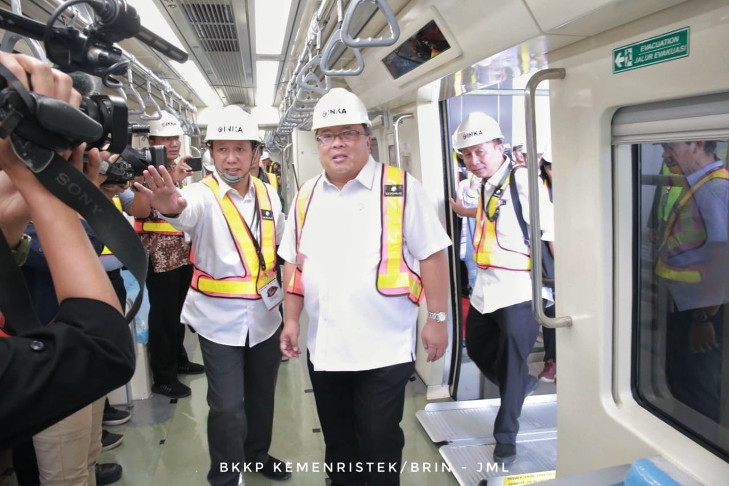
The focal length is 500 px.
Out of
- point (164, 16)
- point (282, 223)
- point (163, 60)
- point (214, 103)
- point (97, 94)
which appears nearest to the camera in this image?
point (97, 94)

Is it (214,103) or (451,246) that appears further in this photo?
(214,103)

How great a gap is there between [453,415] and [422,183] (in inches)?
66.9

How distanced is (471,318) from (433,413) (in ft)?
2.69

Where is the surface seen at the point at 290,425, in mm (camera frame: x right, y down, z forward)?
(-527, 1306, 3588)

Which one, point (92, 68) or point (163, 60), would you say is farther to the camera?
point (163, 60)

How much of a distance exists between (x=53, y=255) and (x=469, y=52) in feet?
5.78

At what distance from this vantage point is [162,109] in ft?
24.2

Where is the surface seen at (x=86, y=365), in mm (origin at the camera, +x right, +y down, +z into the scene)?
(-494, 217, 892)

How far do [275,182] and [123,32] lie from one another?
2.86 metres

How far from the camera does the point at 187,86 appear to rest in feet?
24.0

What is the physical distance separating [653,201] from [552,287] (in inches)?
103

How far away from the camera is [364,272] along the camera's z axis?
7.23 feet

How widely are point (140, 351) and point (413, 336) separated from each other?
255cm

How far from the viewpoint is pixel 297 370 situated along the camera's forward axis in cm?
453

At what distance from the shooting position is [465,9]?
1.92 meters

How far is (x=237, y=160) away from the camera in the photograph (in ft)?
8.89

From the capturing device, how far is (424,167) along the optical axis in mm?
3676

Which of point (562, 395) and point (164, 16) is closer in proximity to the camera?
point (562, 395)

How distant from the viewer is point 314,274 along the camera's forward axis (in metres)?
2.30

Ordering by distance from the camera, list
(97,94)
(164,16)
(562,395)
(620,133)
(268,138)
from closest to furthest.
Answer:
(97,94) < (620,133) < (562,395) < (164,16) < (268,138)

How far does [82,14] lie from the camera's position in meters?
2.70

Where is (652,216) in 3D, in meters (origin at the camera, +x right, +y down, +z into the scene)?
(0.90, -0.08, 1.58)
